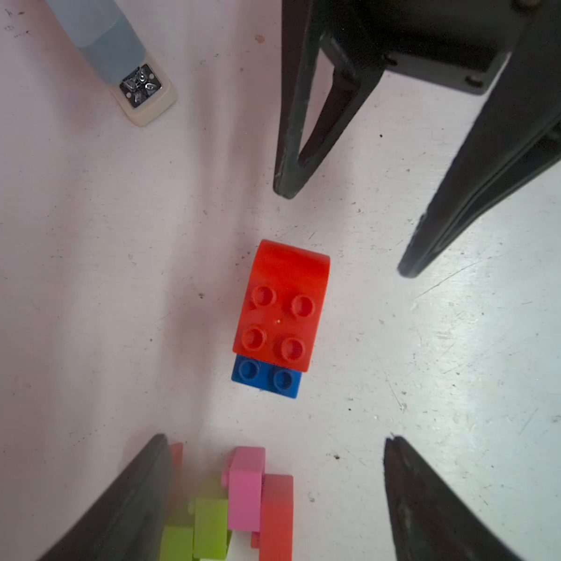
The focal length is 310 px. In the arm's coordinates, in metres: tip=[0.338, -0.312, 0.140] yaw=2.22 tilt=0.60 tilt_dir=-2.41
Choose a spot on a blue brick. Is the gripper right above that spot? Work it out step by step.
Blue brick: at (259, 375)
Where the gripper would land: (283, 377)
Offset right in the image ≈ -0.008 m
Offset up in the image ≈ 0.016 m
Image right, in the arm's axes = (cos(yaw), sin(yaw)) = (cos(2.22), sin(2.22)) = (-0.605, 0.797)
Image up, in the arm's axes = (-sin(yaw), cos(yaw)) = (-0.797, -0.605)
Move = offset right × image right + offset up × image up = -0.008 × (-0.605, 0.797) + 0.016 × (-0.797, -0.605) = (-0.008, -0.016) m
Goal = tip + move = (0.338, -0.312) + (-0.008, -0.016) = (0.330, -0.328) m
Length of the move = √((-0.008)² + (-0.016)²) = 0.018 m
Lined up (within 0.02 m)? 0.018 < 0.02, so yes
